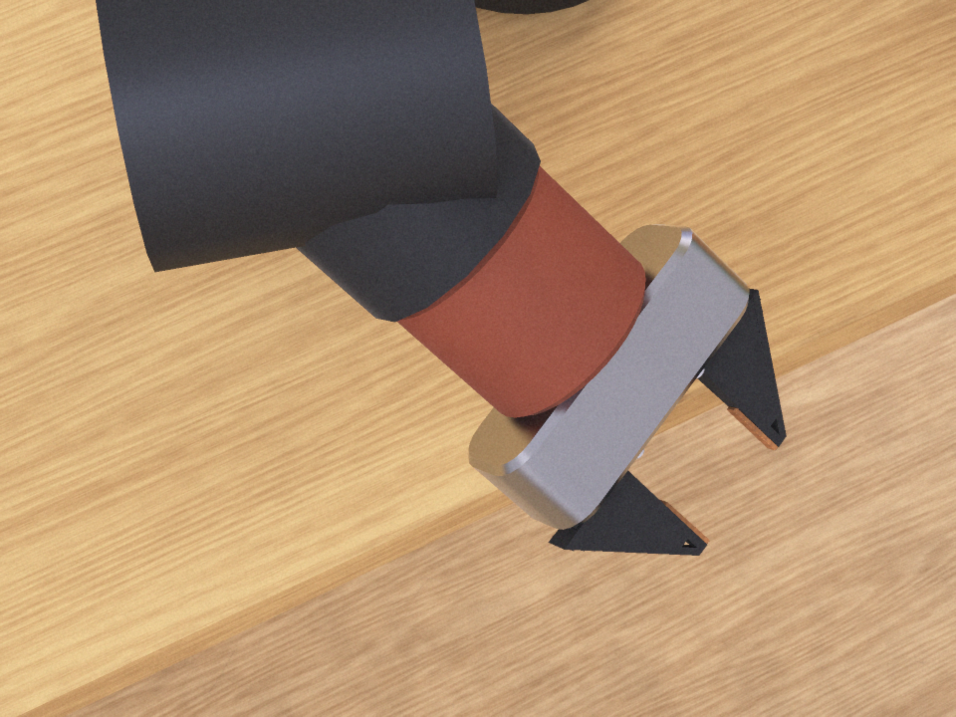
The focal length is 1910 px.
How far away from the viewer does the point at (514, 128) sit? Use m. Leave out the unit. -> 0.606
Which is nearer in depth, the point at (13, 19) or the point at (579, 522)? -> point at (579, 522)
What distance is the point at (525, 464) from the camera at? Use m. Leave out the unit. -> 0.611
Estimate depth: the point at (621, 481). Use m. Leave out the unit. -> 0.643
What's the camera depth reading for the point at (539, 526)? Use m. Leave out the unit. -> 1.722
